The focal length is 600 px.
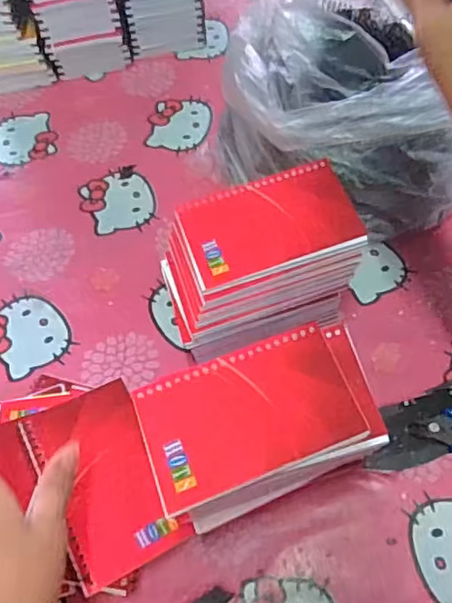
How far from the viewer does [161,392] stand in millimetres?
396

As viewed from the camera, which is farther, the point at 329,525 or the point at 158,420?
the point at 329,525

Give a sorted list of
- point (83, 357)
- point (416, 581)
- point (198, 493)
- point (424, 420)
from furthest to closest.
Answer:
point (83, 357), point (424, 420), point (416, 581), point (198, 493)

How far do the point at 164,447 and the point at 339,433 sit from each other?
0.107 metres

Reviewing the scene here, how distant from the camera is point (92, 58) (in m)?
0.725

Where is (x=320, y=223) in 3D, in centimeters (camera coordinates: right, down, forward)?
(7.4, -6.0, 46.0)

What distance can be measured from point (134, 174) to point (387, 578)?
1.480 feet

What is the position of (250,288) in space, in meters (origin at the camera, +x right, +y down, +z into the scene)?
(0.019, -0.011, 0.457)

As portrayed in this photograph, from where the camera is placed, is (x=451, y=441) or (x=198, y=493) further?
(x=451, y=441)

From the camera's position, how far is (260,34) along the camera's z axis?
576mm

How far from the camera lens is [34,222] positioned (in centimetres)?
63.4

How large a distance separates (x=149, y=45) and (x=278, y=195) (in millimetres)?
366

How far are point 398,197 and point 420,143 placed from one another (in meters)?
0.053

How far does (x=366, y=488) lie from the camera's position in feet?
1.559

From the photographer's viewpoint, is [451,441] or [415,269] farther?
[415,269]

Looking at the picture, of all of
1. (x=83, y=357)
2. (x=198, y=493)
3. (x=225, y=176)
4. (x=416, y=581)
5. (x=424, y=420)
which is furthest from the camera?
(x=225, y=176)

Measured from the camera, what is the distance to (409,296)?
55.3 centimetres

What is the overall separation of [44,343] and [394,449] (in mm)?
319

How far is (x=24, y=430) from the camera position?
465mm

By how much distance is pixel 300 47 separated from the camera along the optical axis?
47.7cm

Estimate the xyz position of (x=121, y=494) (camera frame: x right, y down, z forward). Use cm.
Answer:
(-7.4, 13.6, 44.5)

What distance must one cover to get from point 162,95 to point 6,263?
273 millimetres

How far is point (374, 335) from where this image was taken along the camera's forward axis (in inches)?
21.08
